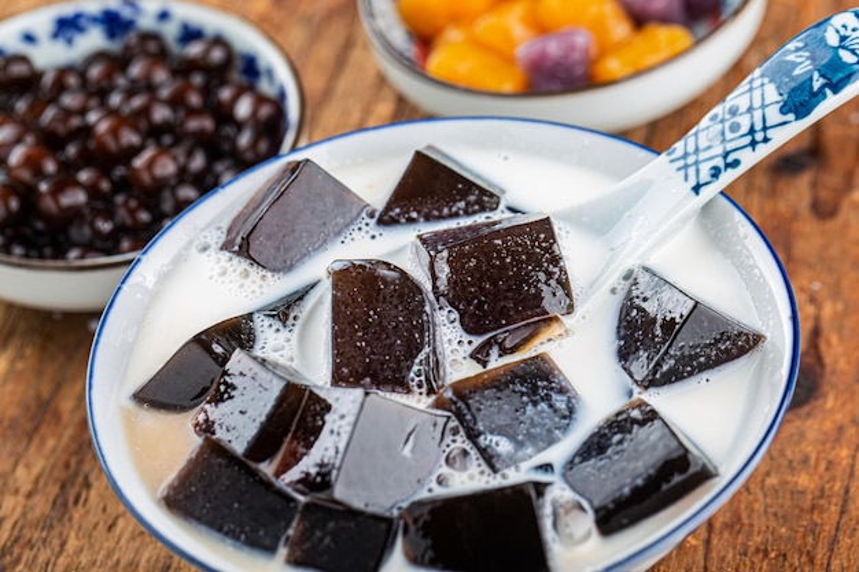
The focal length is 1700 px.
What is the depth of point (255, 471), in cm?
29.5
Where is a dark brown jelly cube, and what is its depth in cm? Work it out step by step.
Pixel: (207, 358)
Endpoints: (146, 405), (312, 284)
Apparent size = √((312 - 146)² + (405 - 284)²) = 205 px
Actual size ≈ 3.8 cm
Distance from the camera = focal length · actual size / apparent size = 1700 · 3.8 / 205 = 31.5 cm
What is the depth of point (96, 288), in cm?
38.2
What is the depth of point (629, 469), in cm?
29.0
